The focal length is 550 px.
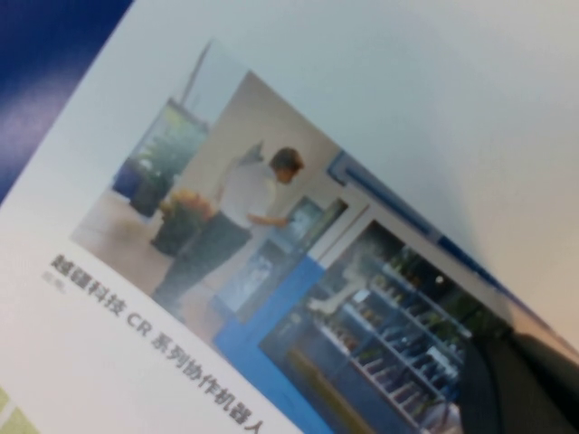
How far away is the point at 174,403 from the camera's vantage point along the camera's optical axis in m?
0.134

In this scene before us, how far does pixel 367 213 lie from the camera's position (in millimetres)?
124

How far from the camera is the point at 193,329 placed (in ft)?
0.431

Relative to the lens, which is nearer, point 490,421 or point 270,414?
point 490,421

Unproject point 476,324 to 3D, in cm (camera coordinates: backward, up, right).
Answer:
(-12.2, -2.1, 4.2)

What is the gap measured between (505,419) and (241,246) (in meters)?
0.067

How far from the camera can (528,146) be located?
0.386 feet

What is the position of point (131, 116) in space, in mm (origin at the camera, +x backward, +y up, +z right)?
(-129, 26, -37)

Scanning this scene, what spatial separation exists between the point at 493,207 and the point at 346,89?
41mm

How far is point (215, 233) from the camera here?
0.129 m

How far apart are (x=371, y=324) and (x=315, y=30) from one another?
6.7 centimetres

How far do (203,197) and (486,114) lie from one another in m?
0.065

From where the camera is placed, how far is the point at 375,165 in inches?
4.82

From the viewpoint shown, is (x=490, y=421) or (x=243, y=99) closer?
(x=490, y=421)

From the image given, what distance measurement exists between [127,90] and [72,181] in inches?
1.00

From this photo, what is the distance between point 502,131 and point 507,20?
23mm

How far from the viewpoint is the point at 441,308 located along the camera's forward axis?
123mm

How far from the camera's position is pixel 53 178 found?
5.24 inches

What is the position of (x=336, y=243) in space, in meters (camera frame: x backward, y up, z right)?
(-0.125, -0.003, 0.011)

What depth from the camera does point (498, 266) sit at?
0.121 metres
